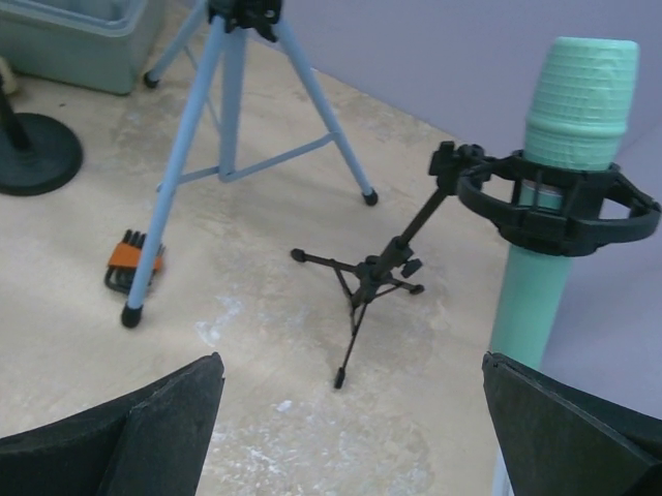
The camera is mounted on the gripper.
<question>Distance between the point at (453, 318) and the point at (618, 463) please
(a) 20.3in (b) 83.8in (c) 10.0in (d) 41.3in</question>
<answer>(a)</answer>
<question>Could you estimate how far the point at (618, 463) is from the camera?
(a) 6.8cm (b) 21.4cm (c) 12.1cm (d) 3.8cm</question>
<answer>(a)</answer>
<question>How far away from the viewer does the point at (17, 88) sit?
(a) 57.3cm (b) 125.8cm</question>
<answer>(a)</answer>
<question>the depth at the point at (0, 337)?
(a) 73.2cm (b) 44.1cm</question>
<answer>(b)</answer>
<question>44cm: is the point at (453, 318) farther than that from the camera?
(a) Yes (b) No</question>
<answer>(a)</answer>
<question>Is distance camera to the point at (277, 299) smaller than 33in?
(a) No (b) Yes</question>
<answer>(b)</answer>
